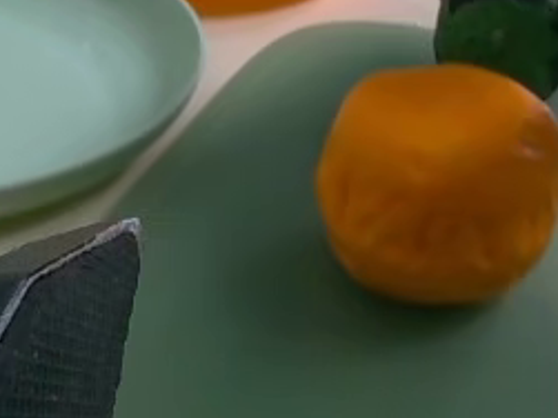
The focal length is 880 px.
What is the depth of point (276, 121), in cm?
32.0
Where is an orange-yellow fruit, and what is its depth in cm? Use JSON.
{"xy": [443, 154], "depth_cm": 21.8}
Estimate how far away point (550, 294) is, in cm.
26.3
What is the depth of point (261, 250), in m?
0.26
